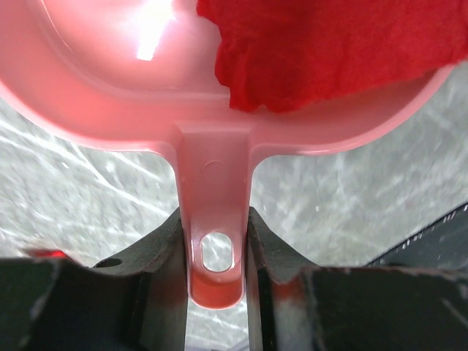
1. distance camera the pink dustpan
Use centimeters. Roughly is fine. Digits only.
11
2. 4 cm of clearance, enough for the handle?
yes
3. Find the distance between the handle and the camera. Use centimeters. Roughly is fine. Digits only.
10
